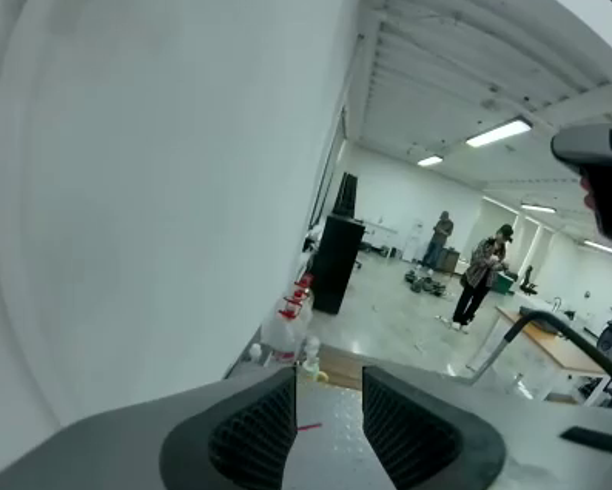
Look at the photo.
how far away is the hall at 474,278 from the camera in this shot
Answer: It's 107 inches away.
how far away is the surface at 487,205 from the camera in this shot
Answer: It's 183 inches away.
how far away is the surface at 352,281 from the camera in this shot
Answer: It's 143 inches away.
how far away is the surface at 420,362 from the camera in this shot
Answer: It's 75 inches away.
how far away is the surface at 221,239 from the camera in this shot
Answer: It's 25 inches away.
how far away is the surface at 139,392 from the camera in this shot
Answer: It's 15 inches away.
